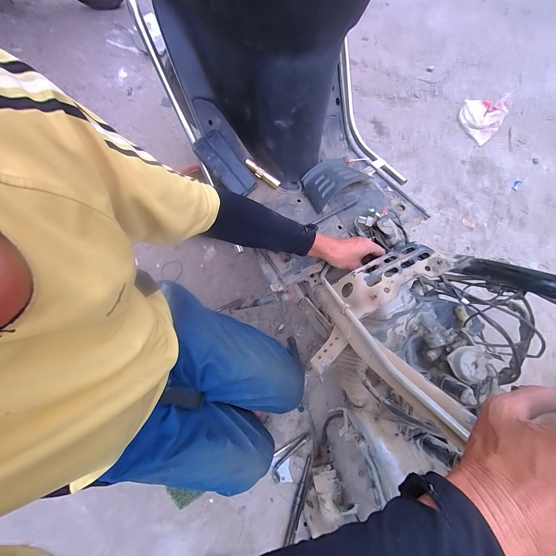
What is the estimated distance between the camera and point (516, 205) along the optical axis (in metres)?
1.01

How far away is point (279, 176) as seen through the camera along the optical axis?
0.65 m

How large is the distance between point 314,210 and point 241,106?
0.27 m

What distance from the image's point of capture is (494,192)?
3.361ft

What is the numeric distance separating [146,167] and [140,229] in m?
0.09

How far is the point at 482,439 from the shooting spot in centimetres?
20.4

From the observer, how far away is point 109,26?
3.790 ft

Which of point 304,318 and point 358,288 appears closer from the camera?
point 358,288

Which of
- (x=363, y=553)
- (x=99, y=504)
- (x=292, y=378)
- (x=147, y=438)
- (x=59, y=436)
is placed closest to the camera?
(x=363, y=553)

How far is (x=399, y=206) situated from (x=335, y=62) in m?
0.35

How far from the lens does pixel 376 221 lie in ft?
1.86

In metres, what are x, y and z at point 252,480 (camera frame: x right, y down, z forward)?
(-0.059, 0.477, 0.590)

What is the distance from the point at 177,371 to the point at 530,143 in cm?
167.6

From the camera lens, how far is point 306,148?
2.035 ft

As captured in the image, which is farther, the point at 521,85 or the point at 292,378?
the point at 521,85

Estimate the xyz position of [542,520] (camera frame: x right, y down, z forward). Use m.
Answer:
(0.174, 0.159, 0.164)

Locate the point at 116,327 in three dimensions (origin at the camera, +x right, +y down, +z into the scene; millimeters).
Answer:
(-220, 68, 342)

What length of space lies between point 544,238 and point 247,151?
120.1 centimetres

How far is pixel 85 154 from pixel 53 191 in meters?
0.05

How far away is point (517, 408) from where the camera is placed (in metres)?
0.20

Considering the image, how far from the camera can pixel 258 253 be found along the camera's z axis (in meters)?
0.57

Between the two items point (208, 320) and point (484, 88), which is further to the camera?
point (484, 88)

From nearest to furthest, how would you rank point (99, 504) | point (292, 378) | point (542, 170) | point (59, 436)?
point (59, 436) → point (292, 378) → point (99, 504) → point (542, 170)
